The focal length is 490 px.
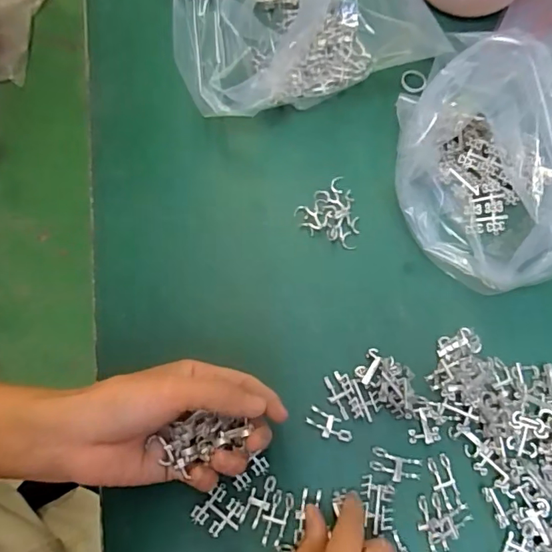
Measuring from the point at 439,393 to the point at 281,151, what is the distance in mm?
234

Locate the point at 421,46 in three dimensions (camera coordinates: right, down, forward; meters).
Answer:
(0.131, -0.205, 0.435)

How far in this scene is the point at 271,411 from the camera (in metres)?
0.285

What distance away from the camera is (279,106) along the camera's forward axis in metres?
0.420

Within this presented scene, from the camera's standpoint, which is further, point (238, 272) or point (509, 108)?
point (238, 272)

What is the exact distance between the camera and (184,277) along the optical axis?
0.383 meters

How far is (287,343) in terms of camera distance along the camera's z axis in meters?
0.360

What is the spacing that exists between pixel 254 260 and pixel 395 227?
11.4 centimetres

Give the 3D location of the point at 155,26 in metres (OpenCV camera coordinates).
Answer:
(-0.108, -0.225, 0.459)

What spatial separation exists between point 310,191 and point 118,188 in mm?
154

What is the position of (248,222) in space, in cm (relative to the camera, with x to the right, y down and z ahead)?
(-2.2, -4.3, 39.9)

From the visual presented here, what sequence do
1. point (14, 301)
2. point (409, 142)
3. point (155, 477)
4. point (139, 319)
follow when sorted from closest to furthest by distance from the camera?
point (155, 477)
point (409, 142)
point (139, 319)
point (14, 301)

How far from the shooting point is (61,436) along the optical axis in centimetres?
26.9

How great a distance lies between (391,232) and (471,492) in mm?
196

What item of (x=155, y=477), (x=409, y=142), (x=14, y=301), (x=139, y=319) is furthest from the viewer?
(x=14, y=301)

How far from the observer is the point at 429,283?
37.2 centimetres

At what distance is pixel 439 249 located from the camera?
1.174ft

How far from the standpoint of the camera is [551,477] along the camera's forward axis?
310 mm

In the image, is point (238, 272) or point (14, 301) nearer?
point (238, 272)

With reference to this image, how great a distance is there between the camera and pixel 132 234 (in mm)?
394

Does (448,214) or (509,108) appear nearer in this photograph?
(509,108)

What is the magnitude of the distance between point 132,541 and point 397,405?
0.194 metres

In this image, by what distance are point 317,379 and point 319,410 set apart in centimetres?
2.2
